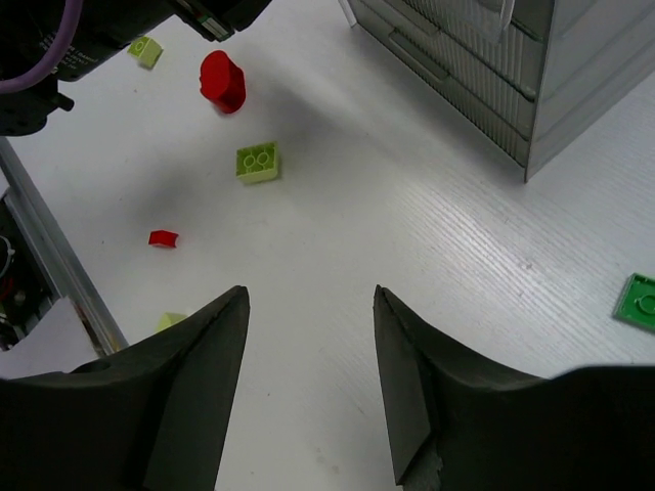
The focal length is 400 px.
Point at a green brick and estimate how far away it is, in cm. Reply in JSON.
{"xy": [258, 163], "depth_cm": 40.9}
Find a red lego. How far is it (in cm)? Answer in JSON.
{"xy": [221, 77], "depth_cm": 44.0}
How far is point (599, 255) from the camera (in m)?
0.291
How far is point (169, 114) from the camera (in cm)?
50.7
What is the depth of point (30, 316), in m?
0.522
